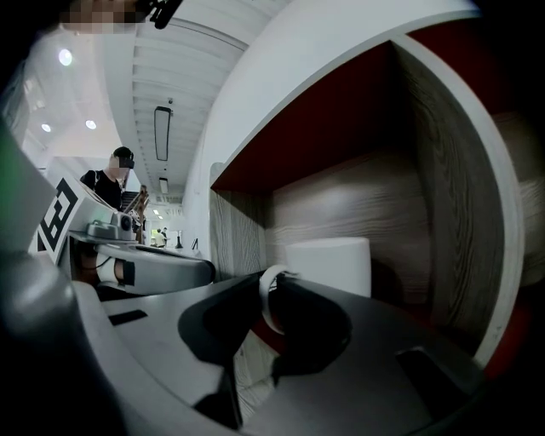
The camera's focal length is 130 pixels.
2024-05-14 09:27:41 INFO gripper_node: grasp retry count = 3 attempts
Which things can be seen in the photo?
A gripper, wood-grain shelving, a white cup-like object, ceiling lights, a black-and-white marker and people.
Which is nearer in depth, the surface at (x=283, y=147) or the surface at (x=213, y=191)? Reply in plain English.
The surface at (x=283, y=147) is the nearer one.
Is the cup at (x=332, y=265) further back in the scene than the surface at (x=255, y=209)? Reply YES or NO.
NO
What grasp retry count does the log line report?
The log line reports a grasp retry count of 3 attempts.
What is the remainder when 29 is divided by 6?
The remainder is 5.
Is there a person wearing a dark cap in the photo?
Yes, a person wearing a dark cap is visible on the left side.
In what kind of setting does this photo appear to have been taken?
The photo appears to have been taken indoors, in a bright room with a white ceiling and lights.
